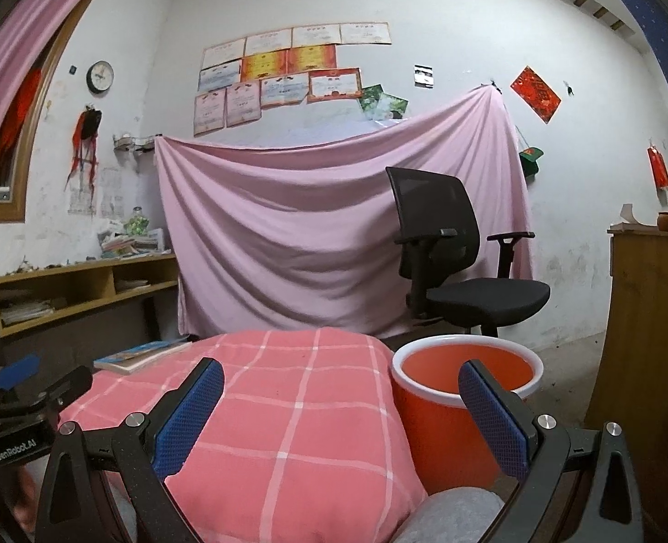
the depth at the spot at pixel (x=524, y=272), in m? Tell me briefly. The spot at pixel (x=524, y=272) sits 1.14 m from the camera.
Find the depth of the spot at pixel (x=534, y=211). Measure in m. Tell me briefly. The spot at pixel (x=534, y=211) appears at a camera distance of 1.21 m.
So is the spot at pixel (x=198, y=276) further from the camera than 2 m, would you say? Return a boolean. false
